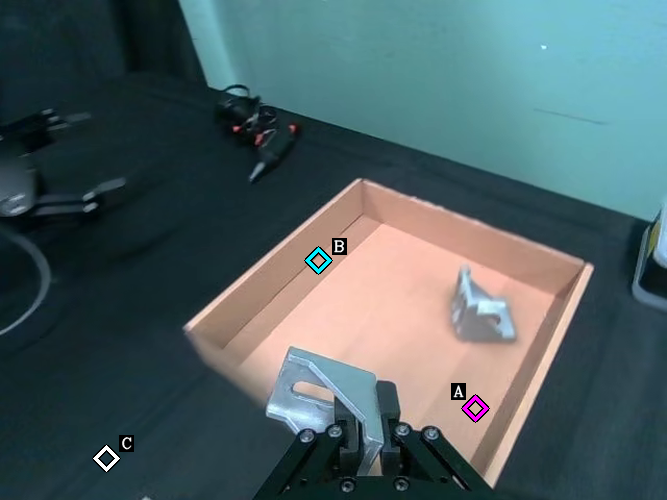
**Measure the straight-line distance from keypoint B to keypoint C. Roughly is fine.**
0.21 m

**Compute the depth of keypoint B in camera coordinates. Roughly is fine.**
0.36 m

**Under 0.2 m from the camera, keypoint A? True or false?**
false

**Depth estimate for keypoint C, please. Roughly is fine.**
0.25 m

